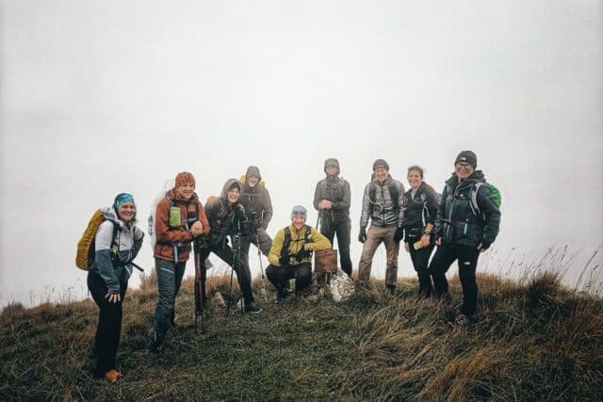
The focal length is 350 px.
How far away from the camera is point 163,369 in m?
4.61

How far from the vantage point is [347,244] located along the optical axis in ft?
24.6

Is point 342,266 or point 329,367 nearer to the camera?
point 329,367

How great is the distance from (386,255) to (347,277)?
922mm

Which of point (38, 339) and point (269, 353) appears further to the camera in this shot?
point (38, 339)

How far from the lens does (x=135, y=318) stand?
618 cm

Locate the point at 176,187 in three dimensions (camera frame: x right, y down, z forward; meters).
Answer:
(-1.89, -0.20, 5.25)

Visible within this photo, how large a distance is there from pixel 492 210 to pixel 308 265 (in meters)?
3.38

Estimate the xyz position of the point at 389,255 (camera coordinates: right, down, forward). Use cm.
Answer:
(176, 109, 691)

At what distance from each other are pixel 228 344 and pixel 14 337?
13.5 ft

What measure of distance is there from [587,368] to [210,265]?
220 inches

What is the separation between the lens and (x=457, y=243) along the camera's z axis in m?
5.06

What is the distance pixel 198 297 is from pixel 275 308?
1.54 metres

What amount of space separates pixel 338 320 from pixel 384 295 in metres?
1.22

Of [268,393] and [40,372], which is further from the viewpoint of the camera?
[40,372]

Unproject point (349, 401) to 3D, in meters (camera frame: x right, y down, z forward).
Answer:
(0.52, 2.18, 3.77)

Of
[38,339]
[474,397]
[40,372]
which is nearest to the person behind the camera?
[474,397]

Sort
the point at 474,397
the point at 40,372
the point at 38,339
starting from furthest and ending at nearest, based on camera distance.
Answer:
the point at 38,339
the point at 40,372
the point at 474,397

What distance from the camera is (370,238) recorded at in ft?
22.8

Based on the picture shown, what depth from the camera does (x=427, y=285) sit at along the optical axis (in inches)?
242

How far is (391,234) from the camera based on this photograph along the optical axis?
6.82 metres

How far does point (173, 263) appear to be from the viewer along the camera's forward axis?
16.3 feet

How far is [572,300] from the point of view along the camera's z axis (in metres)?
5.70
